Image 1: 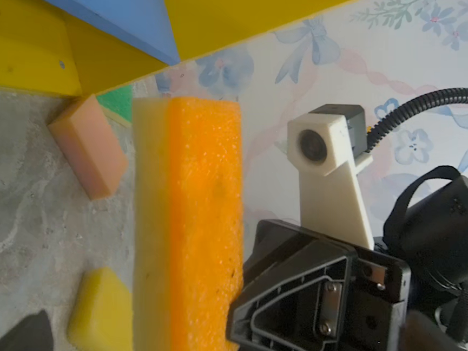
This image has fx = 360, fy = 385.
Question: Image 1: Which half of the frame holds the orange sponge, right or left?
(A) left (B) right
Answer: A

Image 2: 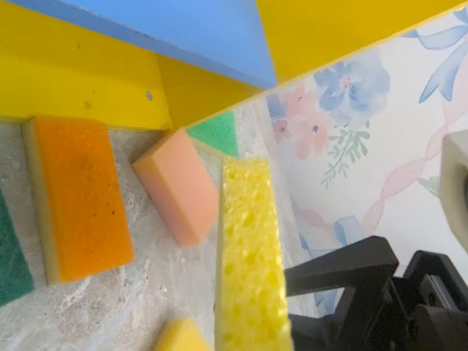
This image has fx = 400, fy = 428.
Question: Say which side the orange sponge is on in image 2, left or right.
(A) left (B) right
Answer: A

